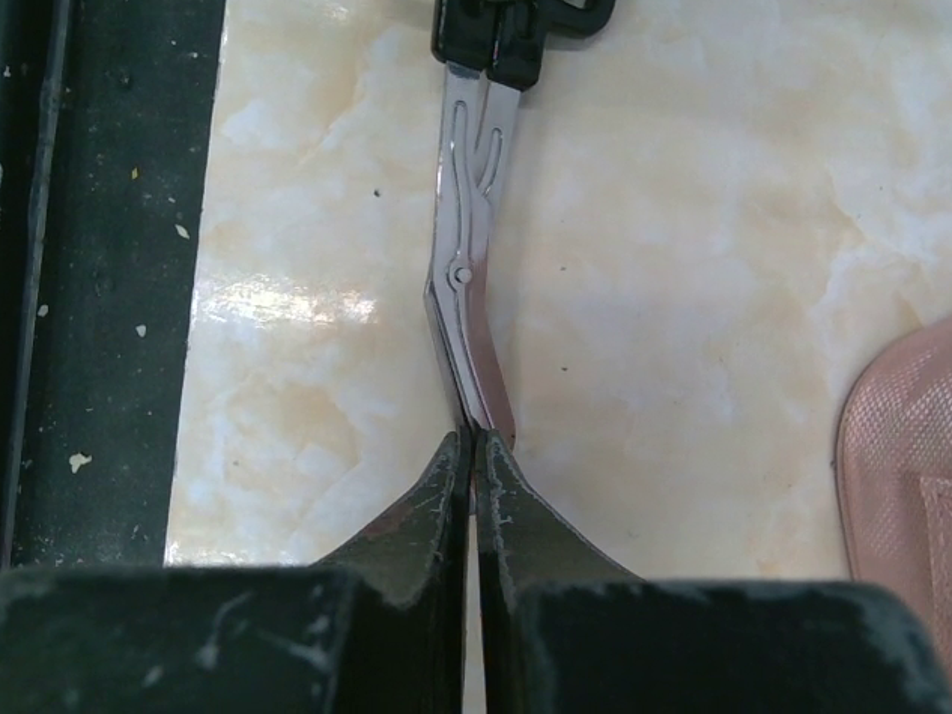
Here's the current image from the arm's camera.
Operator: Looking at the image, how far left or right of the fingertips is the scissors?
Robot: 5 millimetres right.
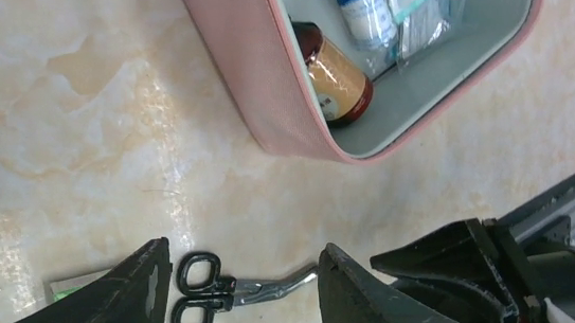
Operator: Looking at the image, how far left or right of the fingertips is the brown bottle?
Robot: 67 millimetres right.
